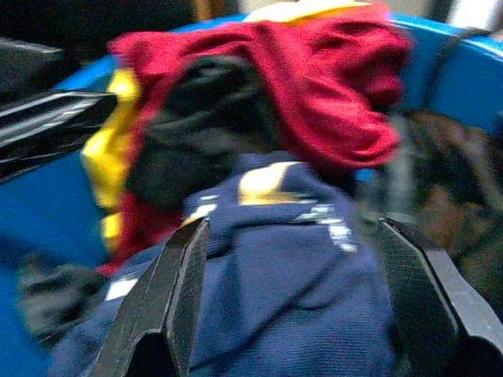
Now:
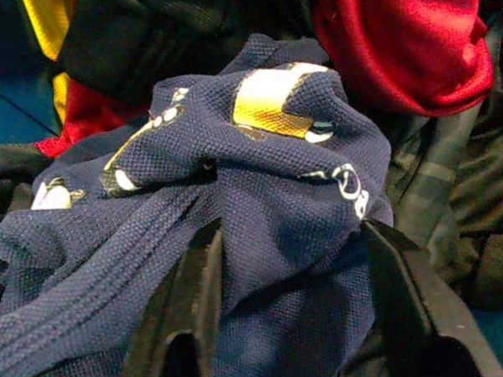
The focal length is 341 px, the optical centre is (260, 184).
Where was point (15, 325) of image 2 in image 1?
out of view
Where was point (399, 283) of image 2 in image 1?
on the gripper
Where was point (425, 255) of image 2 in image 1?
on the gripper
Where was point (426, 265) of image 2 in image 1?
on the gripper
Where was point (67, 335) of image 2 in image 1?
out of view
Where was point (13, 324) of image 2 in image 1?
out of view
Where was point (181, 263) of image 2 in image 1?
on the gripper
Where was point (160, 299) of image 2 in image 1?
on the gripper
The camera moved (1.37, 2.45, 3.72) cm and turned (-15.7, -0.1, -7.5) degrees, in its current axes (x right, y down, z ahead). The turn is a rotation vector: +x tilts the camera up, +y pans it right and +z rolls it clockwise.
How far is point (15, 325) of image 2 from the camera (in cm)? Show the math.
Match in image 1: out of view, so can't triangulate
Estimated depth ≈ 8.8 cm
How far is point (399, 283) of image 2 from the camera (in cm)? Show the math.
Match in image 1: it moves with the camera, so can't triangulate
Estimated depth ≈ 8.3 cm
